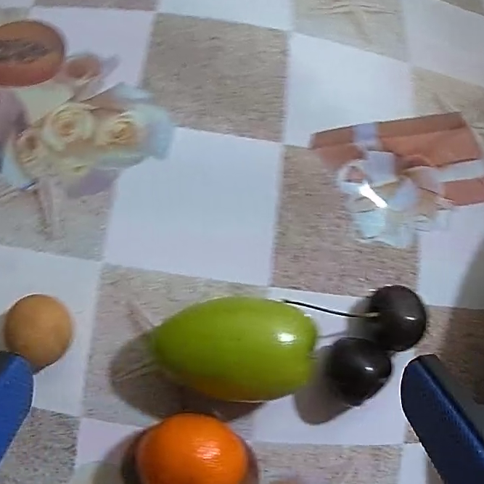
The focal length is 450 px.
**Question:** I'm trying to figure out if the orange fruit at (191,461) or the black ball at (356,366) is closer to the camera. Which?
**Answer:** orange fruit

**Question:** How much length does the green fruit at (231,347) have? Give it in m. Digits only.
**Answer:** 0.053

